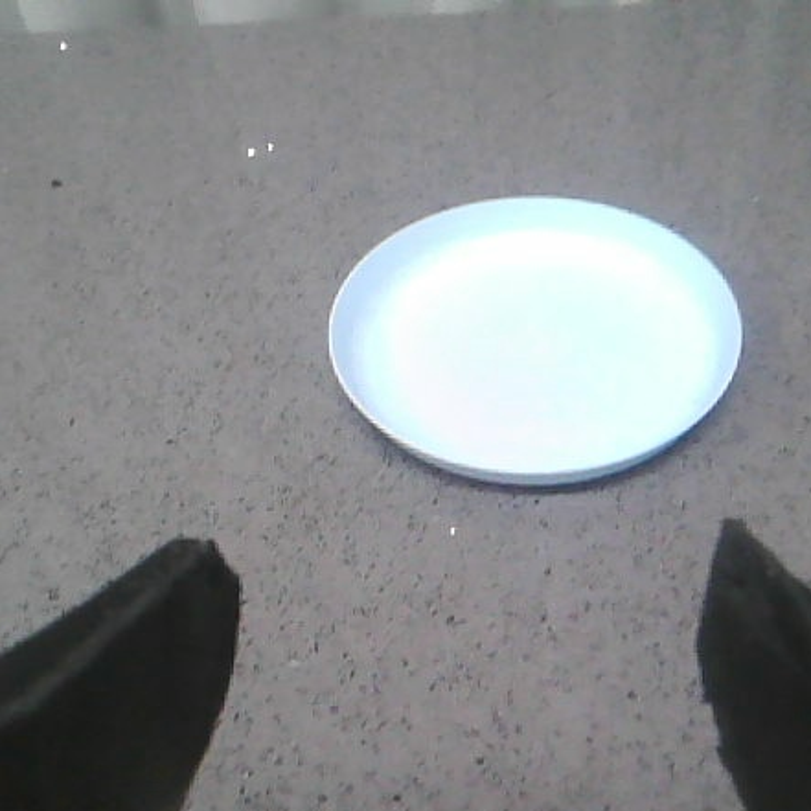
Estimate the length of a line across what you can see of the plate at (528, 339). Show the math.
Actual span: about 17.9 cm
Edge pixels: (330, 341), (740, 341)
Apparent span = 740 - 330 = 410 px
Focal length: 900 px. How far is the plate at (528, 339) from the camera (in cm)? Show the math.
Distance = focal length * actual span / apparent span = 900 * 17.9 / 410 = 39.3 cm
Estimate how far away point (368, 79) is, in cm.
60.4
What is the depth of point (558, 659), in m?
0.311
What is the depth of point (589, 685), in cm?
30.5
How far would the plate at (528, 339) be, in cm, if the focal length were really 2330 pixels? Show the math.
Distance = focal length * actual span / apparent span = 2330 * 17.9 / 410 = 101.7 cm
